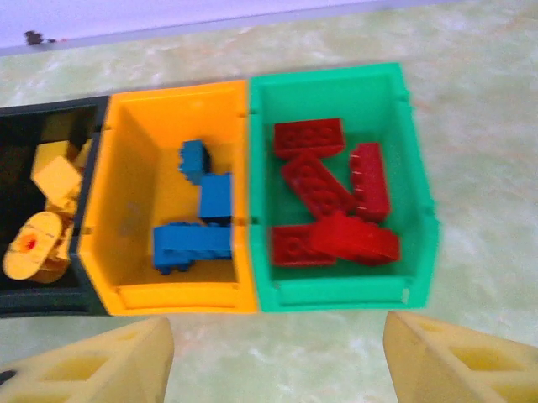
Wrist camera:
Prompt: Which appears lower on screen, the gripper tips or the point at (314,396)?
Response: The point at (314,396) is lower in the picture.

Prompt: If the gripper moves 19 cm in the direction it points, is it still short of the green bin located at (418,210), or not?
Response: No

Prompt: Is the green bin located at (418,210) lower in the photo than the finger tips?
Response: No.

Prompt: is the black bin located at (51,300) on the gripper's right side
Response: No

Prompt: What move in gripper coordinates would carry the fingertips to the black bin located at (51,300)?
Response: Measured from the fingertips in gripper coordinates, the black bin located at (51,300) lies 7.1 in left, 4.3 in down and 5.3 in forward.

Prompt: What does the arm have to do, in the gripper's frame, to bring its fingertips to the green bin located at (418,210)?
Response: The TCP reaches the green bin located at (418,210) after a tool-frame translation of 3.7 in right, 0.9 in down and 4.8 in forward.

